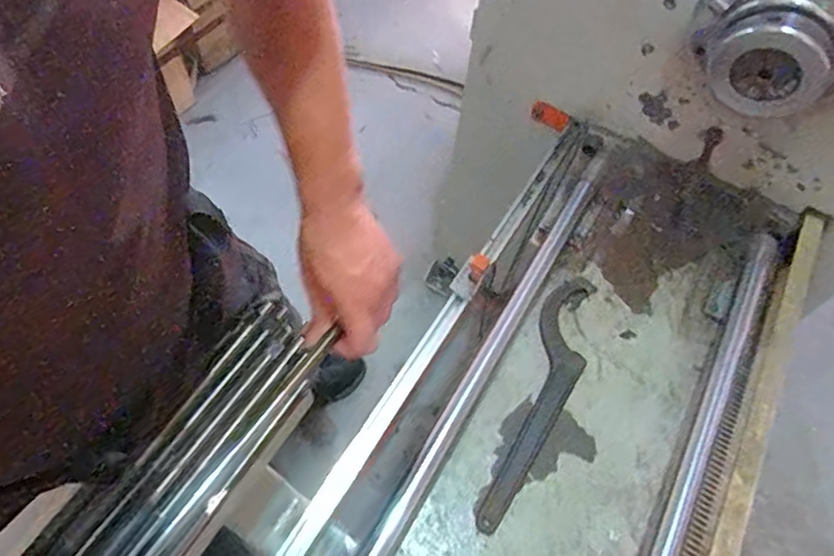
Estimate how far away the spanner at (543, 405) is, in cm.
68.3
